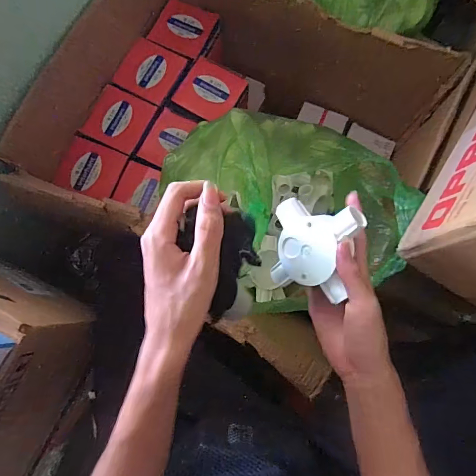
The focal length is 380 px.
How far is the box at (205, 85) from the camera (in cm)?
81.1
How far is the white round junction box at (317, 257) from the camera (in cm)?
36.7
